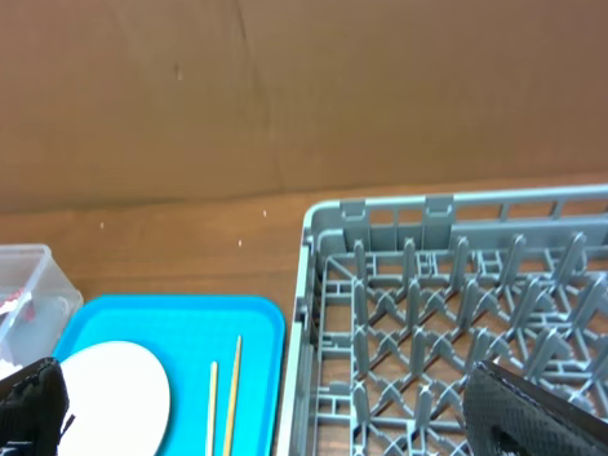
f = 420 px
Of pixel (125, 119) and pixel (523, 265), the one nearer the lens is pixel (523, 265).
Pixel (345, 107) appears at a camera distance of 55.4 cm.
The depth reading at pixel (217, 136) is 60.3 cm.
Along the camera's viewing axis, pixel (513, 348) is 44.5 cm out.
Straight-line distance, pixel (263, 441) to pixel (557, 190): 39.3 cm.
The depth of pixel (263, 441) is 41.6 cm.
